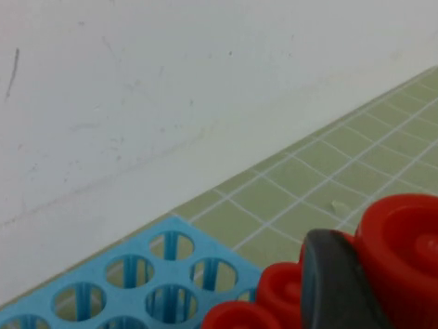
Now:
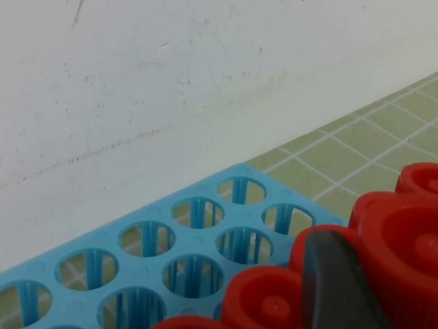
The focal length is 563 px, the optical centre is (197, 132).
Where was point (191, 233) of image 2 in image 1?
[122, 294]
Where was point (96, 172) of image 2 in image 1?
[33, 230]
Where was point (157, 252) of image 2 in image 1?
[89, 315]
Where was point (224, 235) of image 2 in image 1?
[153, 294]
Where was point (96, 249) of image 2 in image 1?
[29, 315]
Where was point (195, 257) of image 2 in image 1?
[124, 319]
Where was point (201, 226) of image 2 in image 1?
[134, 284]
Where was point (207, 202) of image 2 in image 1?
[139, 258]
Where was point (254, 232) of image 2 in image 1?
[183, 289]
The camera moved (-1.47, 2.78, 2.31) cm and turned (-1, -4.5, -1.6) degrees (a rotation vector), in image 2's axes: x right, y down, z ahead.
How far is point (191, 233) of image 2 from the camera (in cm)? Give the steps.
In image 1: (122, 294)
Lens distortion: small
Without the rotation = (122, 294) rotated by (1, 4.5, 1.6) degrees = (163, 281)
Shift in y = 281 − 233 = 48 px
Pixels from centre = 281 − 132 = 149 px
Depth = (focal length × move down − pixels from centre × move ahead) ÷ shift = (563 × 2.78 − 149 × 2.31) ÷ 48 = (1565.14 − 344.19) ÷ 48 = 1220.95 ÷ 48 = 25.4 cm
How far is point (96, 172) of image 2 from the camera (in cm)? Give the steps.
In image 1: (33, 230)
Lens distortion: small
Without the rotation = (33, 230) rotated by (1, 4.5, 1.6) degrees = (78, 214)
Shift in y = 214 − 172 = 42 px
Pixels from centre = 214 − 132 = 82 px
Depth = (focal length × move down − pixels from centre × move ahead) ÷ shift = (563 × 2.78 − 82 × 2.31) ÷ 42 = (1565.14 − 189.42) ÷ 42 = 1375.72 ÷ 42 = 32.8 cm
